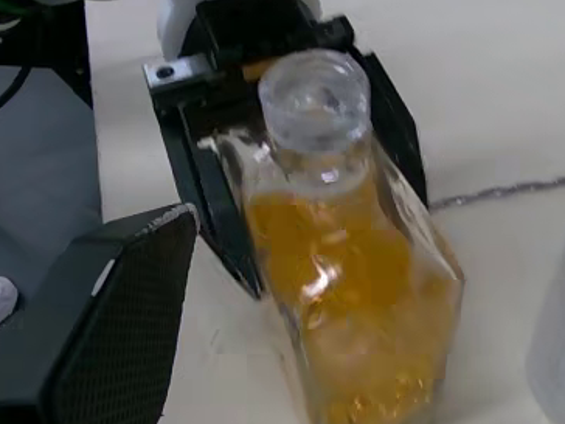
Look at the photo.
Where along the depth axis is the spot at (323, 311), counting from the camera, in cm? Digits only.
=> 17.2
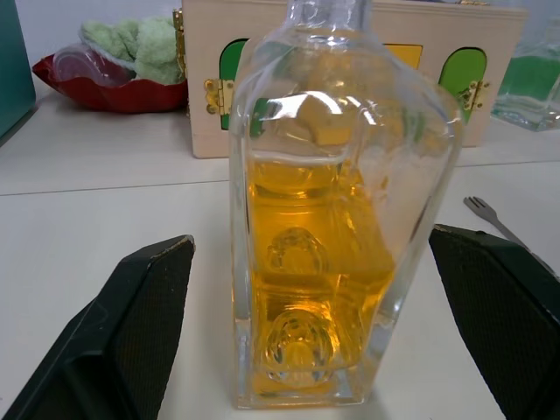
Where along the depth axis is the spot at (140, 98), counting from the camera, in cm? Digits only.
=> 36.8
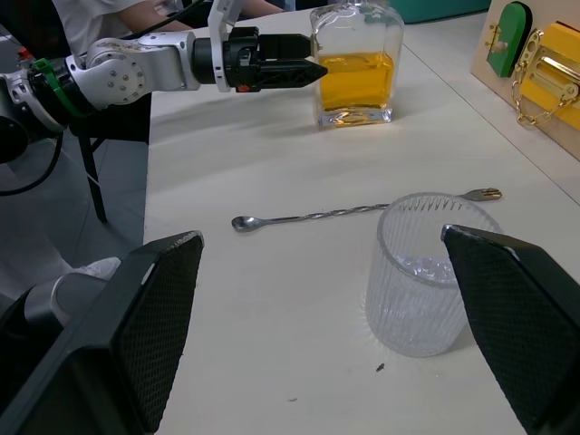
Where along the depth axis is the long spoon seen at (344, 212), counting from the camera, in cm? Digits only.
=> 33.4
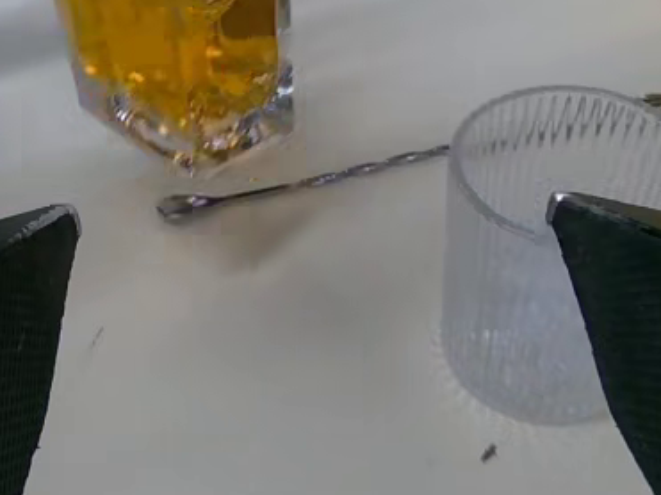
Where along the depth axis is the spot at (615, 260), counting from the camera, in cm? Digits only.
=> 9.1
